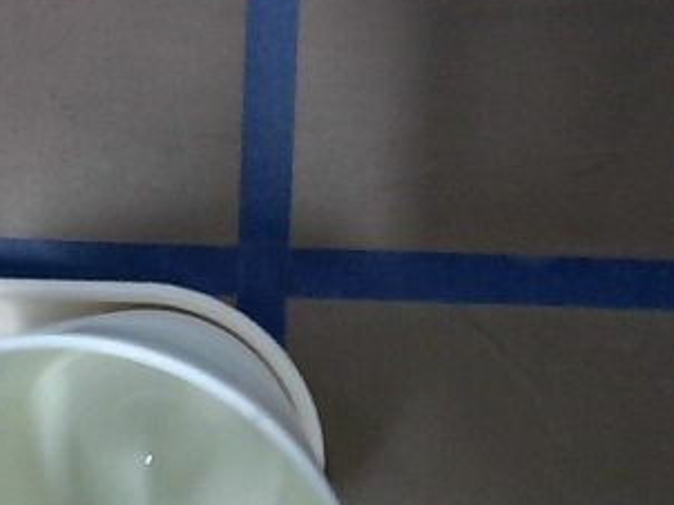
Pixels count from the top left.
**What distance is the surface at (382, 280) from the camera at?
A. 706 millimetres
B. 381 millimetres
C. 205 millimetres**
C

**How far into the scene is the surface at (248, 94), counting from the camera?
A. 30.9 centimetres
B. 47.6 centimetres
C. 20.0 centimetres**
C

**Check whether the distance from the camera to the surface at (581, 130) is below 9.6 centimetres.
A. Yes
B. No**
B

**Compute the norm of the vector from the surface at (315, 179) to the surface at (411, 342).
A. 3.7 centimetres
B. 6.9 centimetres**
A

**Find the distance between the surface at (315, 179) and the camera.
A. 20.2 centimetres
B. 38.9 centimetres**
A

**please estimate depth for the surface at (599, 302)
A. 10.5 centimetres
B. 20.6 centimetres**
B

